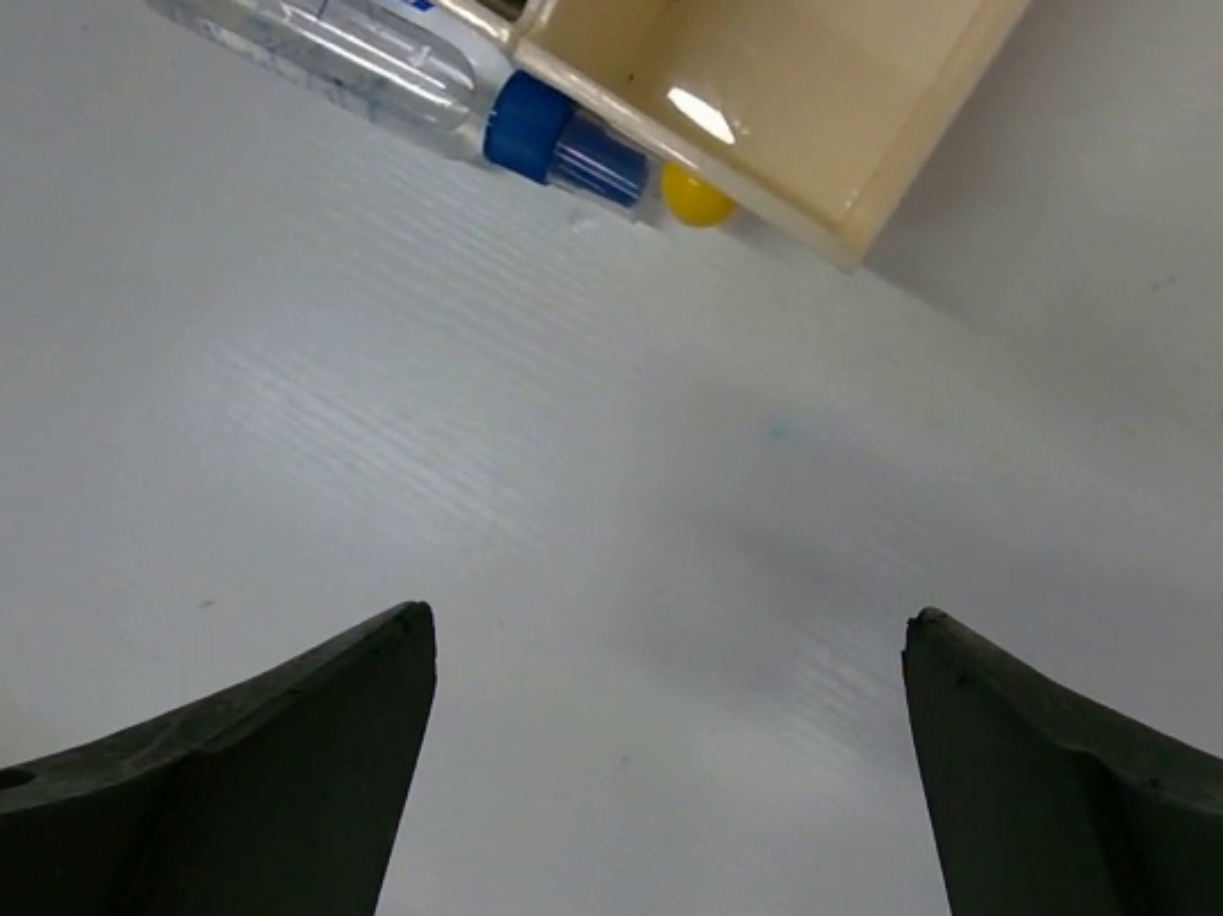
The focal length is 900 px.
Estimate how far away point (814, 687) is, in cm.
27.6
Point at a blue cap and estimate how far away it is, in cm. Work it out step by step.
Pixel: (536, 135)
Opposite edges: (493, 110), (646, 186)
Span in pixels = √((646 - 493)² + (186 - 110)²) = 171 px
Real span ≈ 3.9 cm
Distance = focal length × real span / span in pixels = 900 × 3.9 / 171 = 20.5 cm
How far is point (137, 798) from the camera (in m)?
0.073
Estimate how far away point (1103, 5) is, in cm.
21.1
